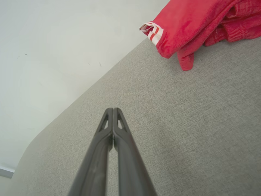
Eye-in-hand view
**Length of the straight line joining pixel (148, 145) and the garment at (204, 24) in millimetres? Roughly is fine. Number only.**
163

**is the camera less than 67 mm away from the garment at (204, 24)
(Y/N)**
N

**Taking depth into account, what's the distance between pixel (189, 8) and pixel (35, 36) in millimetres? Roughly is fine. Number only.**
517

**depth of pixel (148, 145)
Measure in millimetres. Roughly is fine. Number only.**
179

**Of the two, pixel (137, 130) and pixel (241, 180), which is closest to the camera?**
pixel (241, 180)

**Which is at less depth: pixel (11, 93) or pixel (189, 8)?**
pixel (189, 8)

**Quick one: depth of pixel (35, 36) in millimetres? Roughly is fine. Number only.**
450

